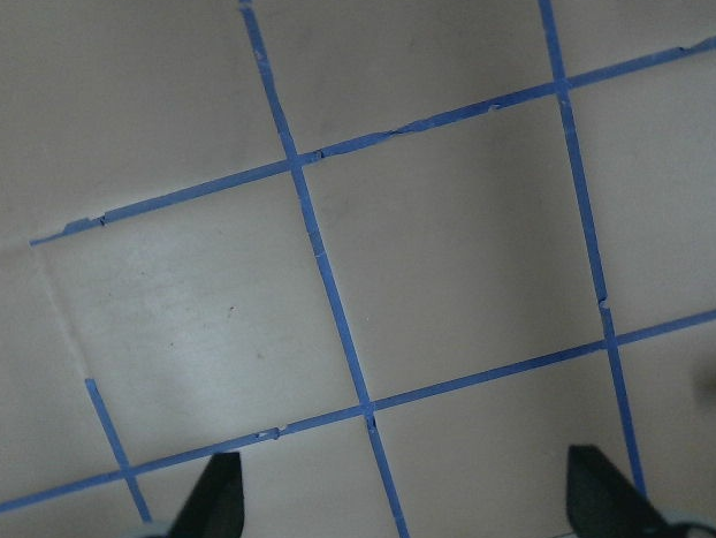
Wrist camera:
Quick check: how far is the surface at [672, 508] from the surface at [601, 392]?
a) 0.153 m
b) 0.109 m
a)
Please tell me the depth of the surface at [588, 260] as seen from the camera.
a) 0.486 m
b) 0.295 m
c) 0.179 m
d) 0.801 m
a)
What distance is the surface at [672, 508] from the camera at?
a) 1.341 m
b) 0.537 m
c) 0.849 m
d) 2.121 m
b)
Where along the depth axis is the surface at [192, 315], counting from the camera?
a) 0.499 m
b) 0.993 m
a)
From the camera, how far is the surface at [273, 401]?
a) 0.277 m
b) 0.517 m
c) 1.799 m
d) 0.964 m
b)
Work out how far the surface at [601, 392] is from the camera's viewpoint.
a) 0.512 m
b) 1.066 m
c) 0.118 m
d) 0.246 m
a)
